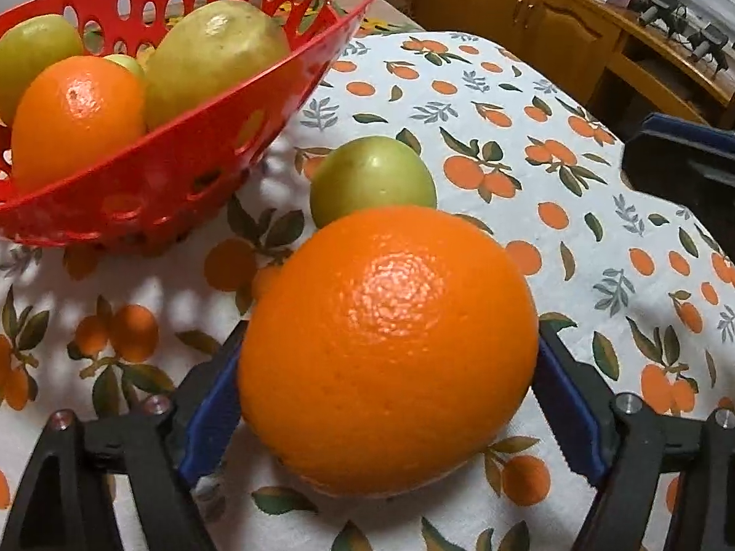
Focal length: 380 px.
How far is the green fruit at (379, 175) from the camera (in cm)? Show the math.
True size ≈ 4.5 cm
Endpoints: (310, 187), (426, 168)
Apparent size = √((426 − 310)² + (187 − 168)²) = 118 px
Distance from the camera = focal length × true size ÷ apparent size = 380 × 4.5 ÷ 118 = 14.5 cm
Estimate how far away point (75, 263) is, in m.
0.13
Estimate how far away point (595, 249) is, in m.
0.20
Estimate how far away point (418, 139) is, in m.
0.23
